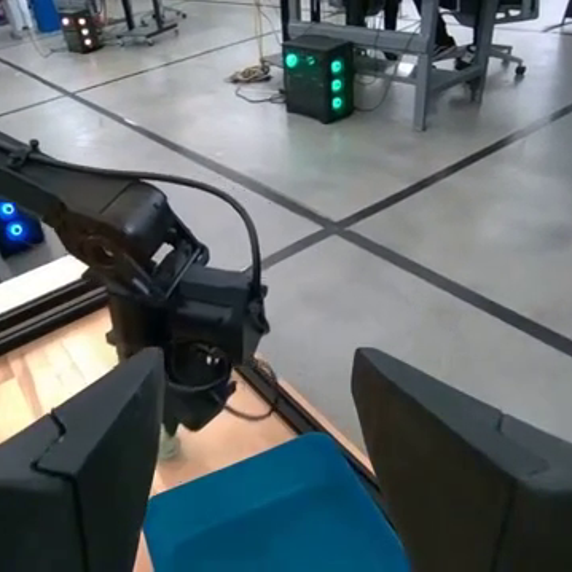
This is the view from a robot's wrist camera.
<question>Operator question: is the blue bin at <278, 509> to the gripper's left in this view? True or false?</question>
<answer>false</answer>
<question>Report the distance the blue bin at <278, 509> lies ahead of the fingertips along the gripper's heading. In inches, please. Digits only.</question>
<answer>11.6</answer>
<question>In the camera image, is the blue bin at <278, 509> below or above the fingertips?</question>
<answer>below</answer>
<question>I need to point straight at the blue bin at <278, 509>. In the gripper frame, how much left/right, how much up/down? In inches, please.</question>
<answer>right 1.9, down 12.8</answer>
